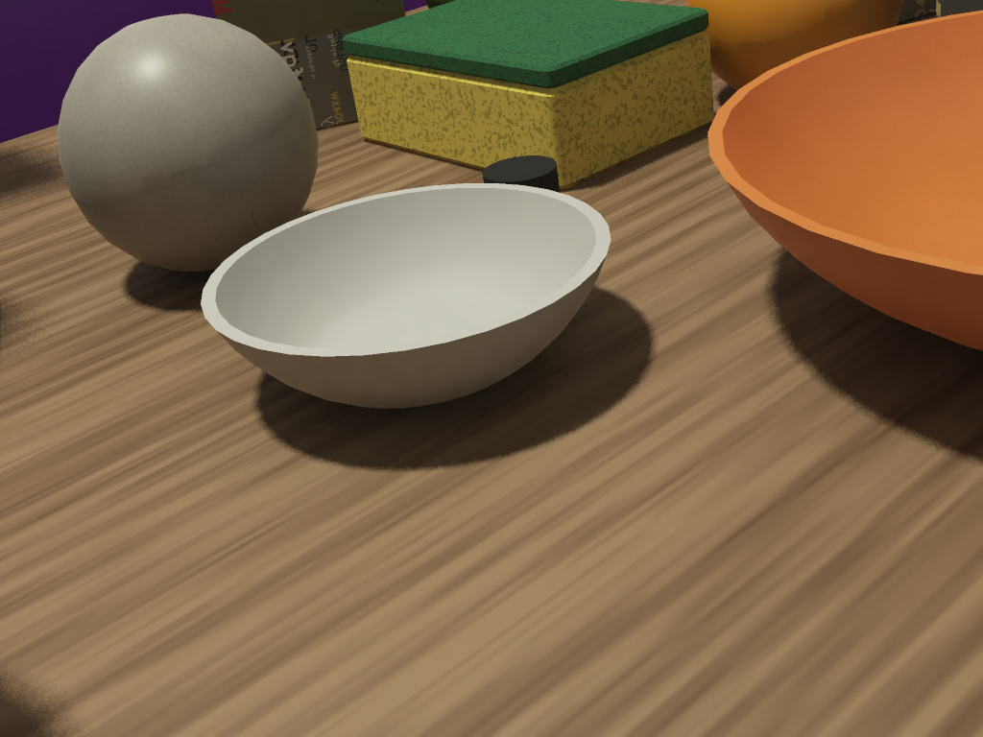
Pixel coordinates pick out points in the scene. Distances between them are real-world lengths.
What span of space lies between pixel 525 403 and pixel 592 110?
5.10 inches

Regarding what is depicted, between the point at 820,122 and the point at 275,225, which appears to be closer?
the point at 820,122

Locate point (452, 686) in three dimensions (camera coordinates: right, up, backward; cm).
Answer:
(-0.6, -4.6, -17.5)

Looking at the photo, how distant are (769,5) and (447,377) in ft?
0.622

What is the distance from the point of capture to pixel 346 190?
1.229 ft

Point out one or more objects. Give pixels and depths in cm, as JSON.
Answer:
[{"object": "bowl", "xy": [410, 291], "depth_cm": 28.6}, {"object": "sponge", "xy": [535, 82], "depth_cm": 33.5}]

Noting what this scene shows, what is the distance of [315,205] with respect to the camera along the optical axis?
14.42 inches

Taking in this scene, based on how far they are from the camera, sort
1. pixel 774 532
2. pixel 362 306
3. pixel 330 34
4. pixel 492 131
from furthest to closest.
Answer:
pixel 330 34 → pixel 492 131 → pixel 362 306 → pixel 774 532

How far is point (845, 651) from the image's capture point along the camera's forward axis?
0.558 ft

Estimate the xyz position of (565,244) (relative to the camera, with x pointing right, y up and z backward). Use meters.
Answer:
(0.016, 0.027, -0.268)

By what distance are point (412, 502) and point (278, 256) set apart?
0.085 meters

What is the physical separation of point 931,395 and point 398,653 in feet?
0.364

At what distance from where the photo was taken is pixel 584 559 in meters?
0.196

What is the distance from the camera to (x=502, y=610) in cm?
18.8

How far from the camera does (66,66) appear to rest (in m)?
3.823

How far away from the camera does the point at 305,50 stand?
42.4 centimetres

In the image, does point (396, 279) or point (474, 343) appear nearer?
point (474, 343)

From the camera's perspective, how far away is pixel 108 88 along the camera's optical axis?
0.291m
